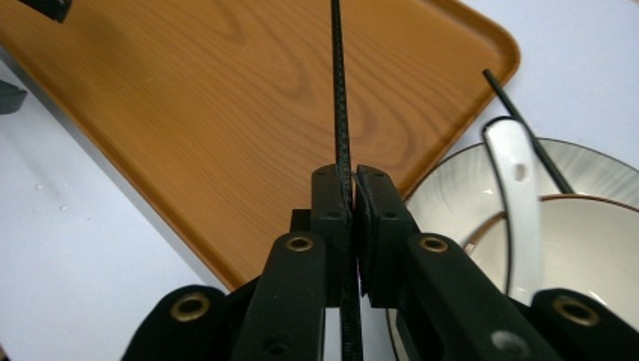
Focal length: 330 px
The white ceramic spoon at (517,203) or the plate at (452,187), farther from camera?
plate
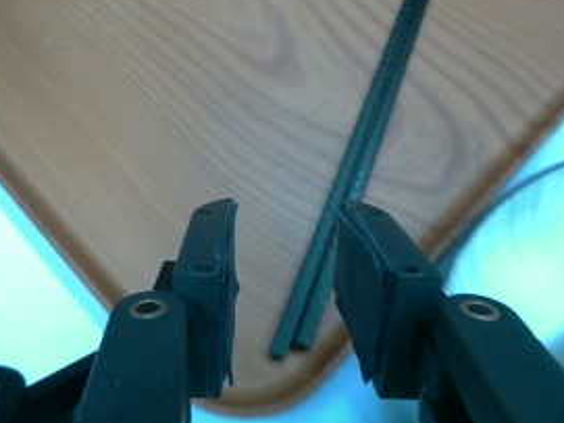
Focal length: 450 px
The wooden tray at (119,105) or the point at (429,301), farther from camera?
wooden tray at (119,105)
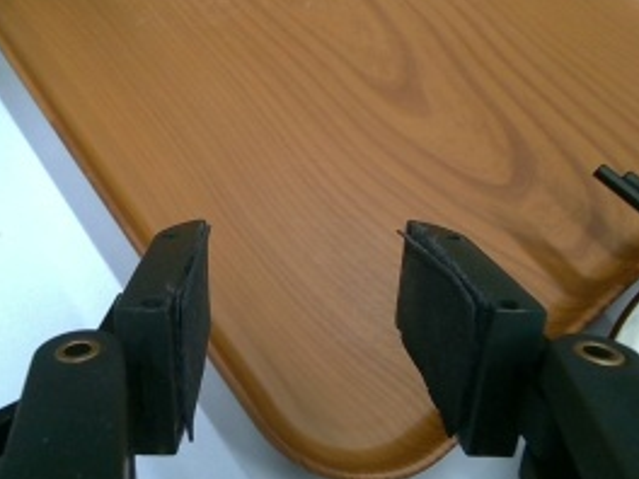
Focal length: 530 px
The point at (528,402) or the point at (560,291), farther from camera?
point at (560,291)
